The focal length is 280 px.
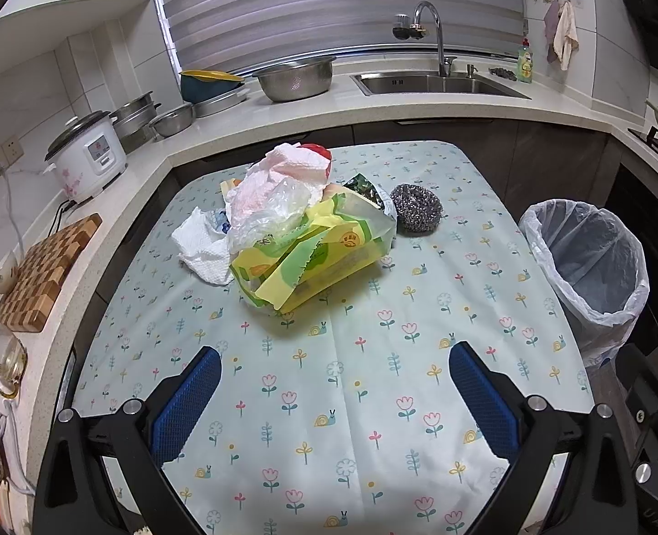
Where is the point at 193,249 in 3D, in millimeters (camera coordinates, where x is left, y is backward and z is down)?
(202, -383, -26)

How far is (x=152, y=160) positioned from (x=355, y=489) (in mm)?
861

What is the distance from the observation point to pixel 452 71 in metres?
0.908

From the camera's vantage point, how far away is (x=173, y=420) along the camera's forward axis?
0.235 ft

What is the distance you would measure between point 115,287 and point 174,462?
0.376 meters

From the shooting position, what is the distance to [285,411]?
0.239m

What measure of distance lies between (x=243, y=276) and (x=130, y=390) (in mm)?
227

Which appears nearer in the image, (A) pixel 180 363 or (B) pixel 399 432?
(B) pixel 399 432

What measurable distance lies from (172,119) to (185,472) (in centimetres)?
100.6

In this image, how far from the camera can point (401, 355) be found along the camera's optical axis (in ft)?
0.851

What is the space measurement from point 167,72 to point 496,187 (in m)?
1.414

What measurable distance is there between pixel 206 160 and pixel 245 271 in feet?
1.790

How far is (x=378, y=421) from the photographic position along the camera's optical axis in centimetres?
22.0

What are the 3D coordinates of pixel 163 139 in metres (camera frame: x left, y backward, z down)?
(0.603, -0.813, -0.463)

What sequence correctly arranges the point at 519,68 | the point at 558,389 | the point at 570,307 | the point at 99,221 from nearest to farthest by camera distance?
the point at 558,389
the point at 570,307
the point at 99,221
the point at 519,68

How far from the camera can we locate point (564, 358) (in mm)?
207

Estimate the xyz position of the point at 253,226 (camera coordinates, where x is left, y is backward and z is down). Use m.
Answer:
(0.070, -0.250, -0.038)

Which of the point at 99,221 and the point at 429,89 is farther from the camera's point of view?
the point at 429,89

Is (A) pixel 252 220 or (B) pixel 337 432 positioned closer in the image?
(B) pixel 337 432

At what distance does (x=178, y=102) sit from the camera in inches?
38.75

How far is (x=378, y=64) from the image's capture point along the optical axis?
3.078ft

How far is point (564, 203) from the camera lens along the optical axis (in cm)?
35.6

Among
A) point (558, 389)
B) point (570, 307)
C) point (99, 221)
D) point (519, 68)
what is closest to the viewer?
point (558, 389)
